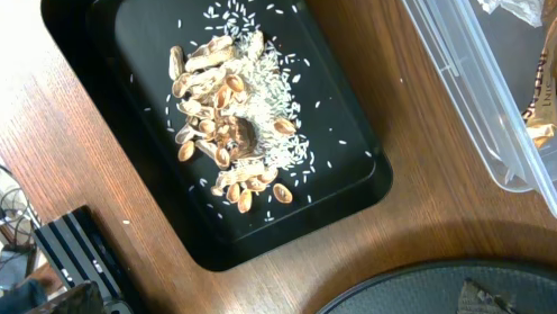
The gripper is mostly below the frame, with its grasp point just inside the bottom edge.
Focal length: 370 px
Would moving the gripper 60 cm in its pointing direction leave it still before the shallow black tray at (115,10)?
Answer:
No
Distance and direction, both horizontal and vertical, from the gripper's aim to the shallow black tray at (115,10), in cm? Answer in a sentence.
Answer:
Adjust 14.6 cm left and 5.8 cm up.
